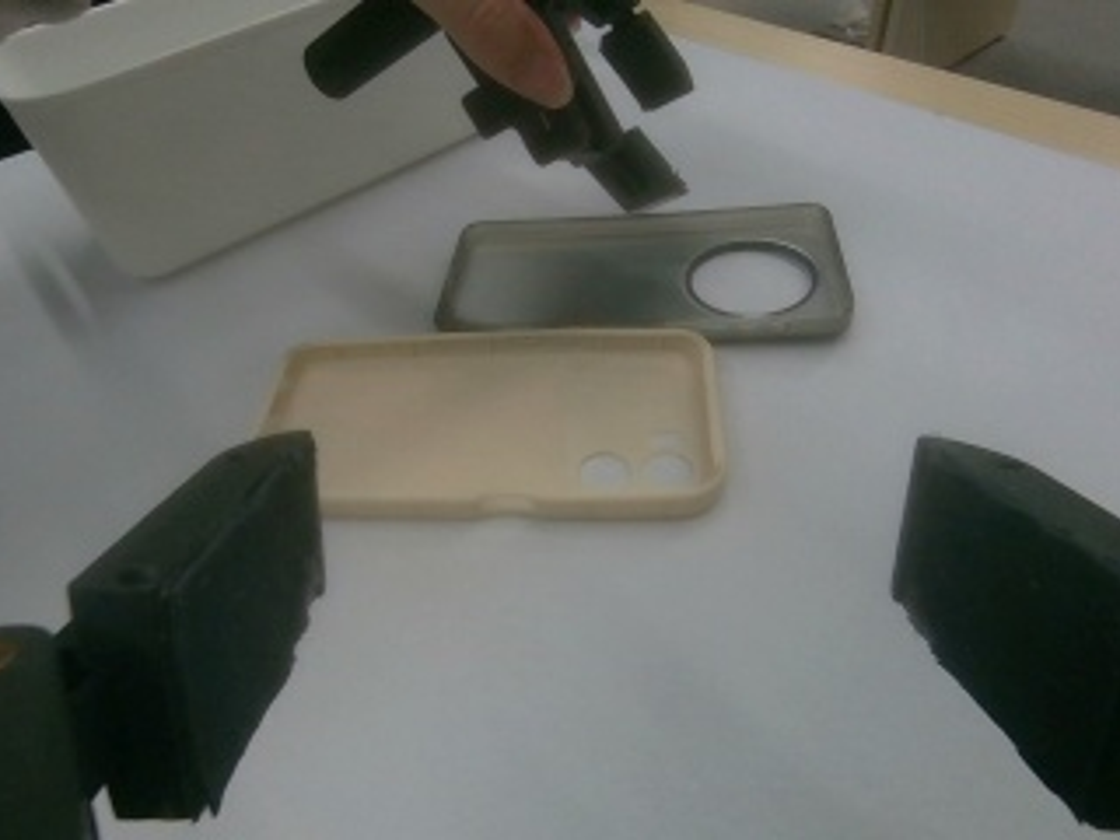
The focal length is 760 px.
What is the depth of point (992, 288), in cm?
30.0
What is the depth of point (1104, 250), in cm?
30.8
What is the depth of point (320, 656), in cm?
22.0
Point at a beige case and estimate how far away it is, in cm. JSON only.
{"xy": [537, 425], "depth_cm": 27.3}
